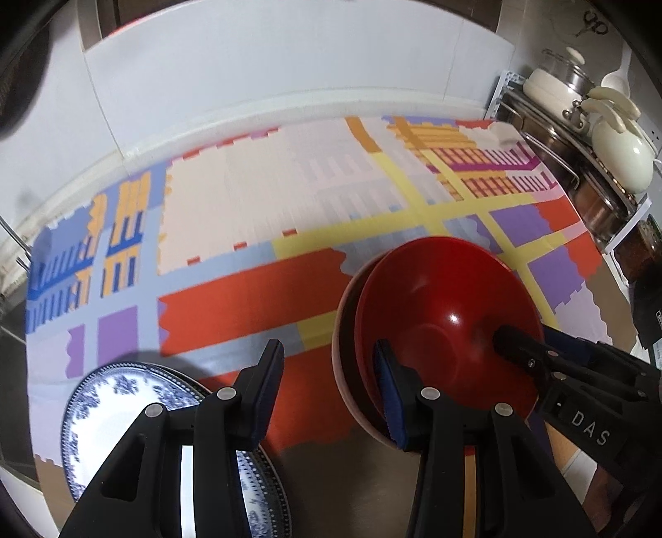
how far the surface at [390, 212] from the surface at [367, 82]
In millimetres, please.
249mm
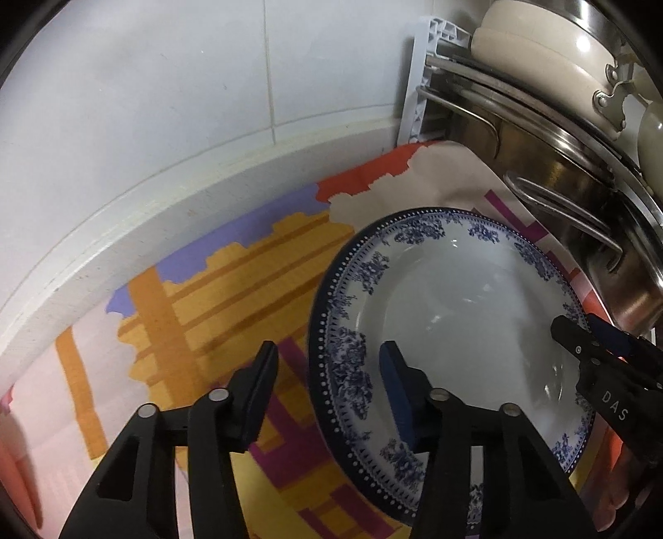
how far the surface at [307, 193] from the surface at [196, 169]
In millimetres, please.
84mm
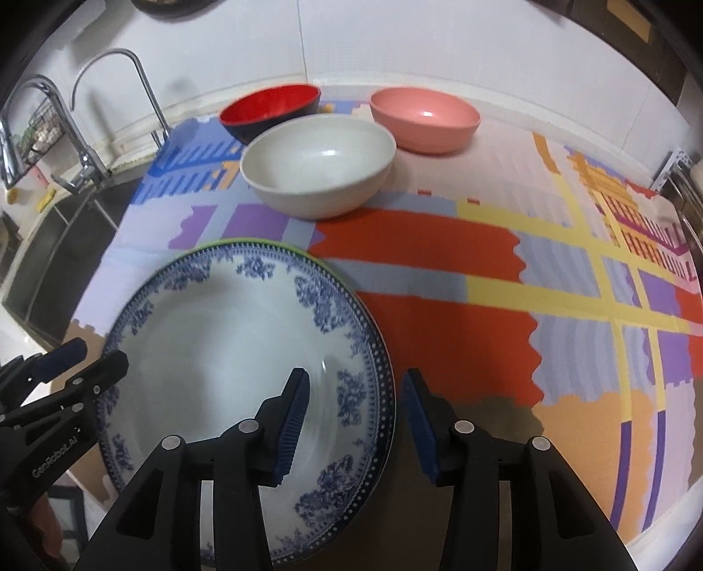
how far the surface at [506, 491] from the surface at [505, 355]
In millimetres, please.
92mm
